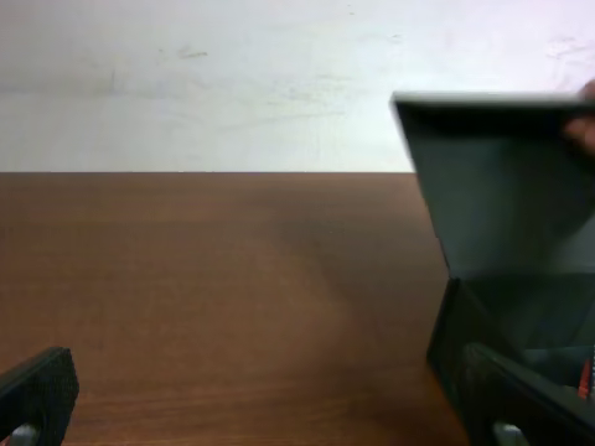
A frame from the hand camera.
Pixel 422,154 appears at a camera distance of 11.4 inches.
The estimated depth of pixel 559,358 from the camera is 14.0 inches.
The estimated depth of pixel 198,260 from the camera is 16.8 inches.
